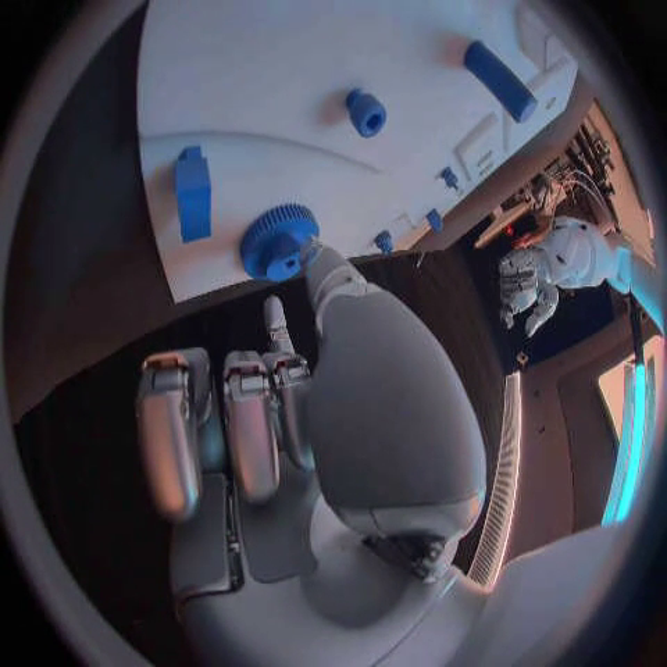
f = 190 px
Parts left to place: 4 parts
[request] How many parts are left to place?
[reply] There are 4 parts left to place.
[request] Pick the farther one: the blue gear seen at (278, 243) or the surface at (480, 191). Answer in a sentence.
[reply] I'd go with the surface at (480, 191).
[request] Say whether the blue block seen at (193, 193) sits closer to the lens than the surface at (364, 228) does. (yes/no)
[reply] Yes.
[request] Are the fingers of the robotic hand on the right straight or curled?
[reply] The fingers of the robotic hand on the right are curled.
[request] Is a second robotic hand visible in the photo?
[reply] Yes, a second robotic hand is visible on the right side.
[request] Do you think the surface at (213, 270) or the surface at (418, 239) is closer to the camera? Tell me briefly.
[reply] Looks like the surface at (213, 270).
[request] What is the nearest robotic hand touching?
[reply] A blue gear
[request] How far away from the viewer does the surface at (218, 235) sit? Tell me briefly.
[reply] Maybe 3.8in.
